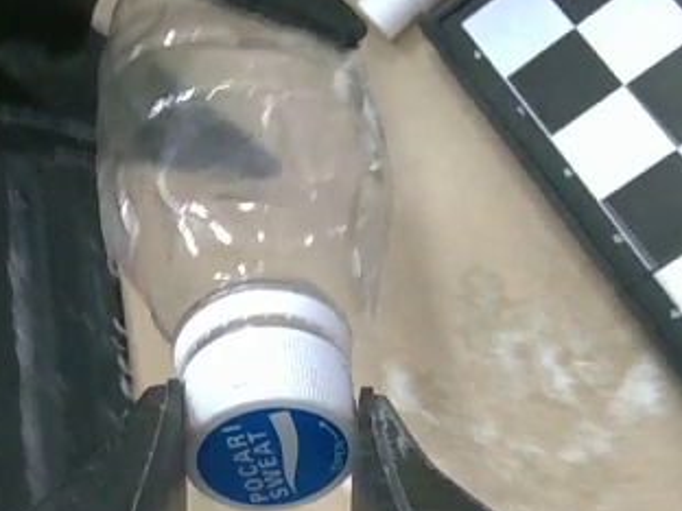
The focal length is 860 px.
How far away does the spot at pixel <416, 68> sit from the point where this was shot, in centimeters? 42.7
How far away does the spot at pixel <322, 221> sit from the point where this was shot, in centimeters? 15.7
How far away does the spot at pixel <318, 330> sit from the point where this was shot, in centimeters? 14.2
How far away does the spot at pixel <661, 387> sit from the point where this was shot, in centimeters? 35.1
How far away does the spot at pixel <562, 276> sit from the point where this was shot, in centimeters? 37.7
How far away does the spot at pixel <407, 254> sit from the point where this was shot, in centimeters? 40.5
